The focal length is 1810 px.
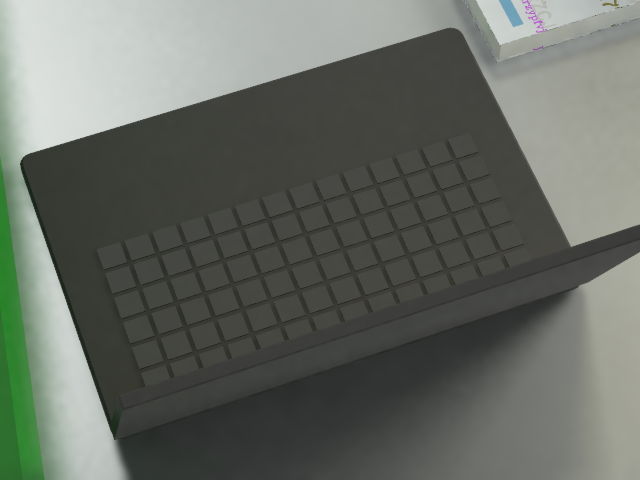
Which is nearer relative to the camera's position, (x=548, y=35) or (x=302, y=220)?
(x=302, y=220)

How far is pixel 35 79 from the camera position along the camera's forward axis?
126.0 centimetres

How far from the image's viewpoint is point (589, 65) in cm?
127.1

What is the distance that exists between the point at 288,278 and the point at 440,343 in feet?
0.35

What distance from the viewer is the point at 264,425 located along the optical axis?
1130 mm

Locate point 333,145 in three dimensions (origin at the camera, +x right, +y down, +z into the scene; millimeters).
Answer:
(9, -64, 1221)

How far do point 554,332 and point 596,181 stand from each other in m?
0.12

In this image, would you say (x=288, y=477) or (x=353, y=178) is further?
(x=353, y=178)

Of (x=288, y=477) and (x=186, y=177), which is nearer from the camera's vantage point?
(x=288, y=477)

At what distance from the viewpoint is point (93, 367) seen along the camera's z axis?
113.6cm

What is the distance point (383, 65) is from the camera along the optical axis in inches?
49.39

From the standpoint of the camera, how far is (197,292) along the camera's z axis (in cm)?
116.2

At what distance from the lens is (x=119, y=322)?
3.780 feet

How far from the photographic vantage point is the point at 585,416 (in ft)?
3.73

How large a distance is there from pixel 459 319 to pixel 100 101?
31.3cm

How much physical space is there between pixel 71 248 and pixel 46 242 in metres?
0.02

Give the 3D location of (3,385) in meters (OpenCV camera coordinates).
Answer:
(-0.168, 0.077, 0.964)
